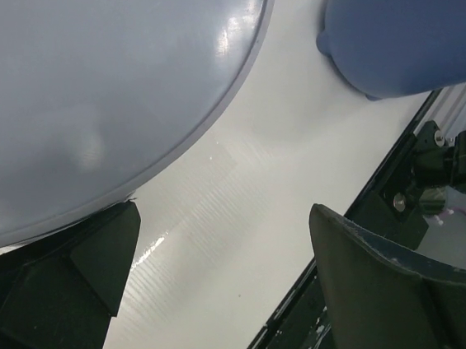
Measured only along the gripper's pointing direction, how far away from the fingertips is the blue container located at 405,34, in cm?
~27.8cm
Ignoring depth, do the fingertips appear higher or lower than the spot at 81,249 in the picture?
higher
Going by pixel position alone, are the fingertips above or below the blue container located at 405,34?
below
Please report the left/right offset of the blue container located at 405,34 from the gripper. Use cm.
20.1cm right
